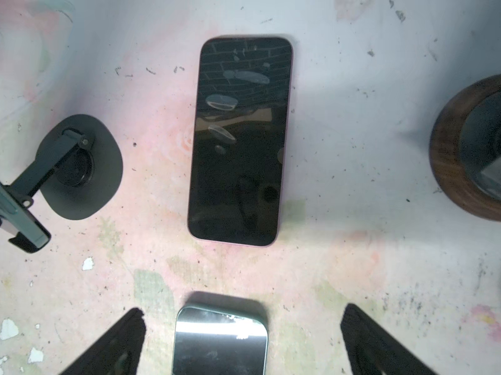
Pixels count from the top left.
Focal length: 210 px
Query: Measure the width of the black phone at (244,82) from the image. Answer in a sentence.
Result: A gripper closing on the black phone at (244,82) needs an opening of about 6.9 centimeters.
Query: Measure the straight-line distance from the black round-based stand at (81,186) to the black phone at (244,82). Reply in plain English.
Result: Straight-line distance, the black round-based stand at (81,186) to the black phone at (244,82): 16.2 centimeters.
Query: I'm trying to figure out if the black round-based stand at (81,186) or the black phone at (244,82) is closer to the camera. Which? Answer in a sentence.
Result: In the comparison between the black round-based stand at (81,186) and the black phone at (244,82), the closer to the camera is the black phone.
